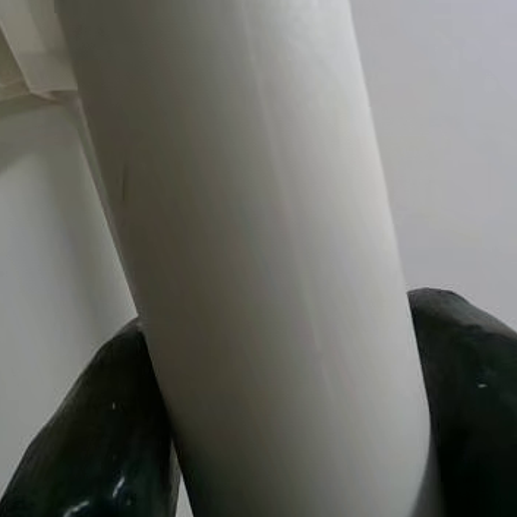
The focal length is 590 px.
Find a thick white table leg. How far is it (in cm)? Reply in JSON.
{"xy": [210, 37], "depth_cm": 5.7}
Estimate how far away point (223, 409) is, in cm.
6.4
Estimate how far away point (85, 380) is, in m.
0.07
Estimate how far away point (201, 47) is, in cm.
5.7
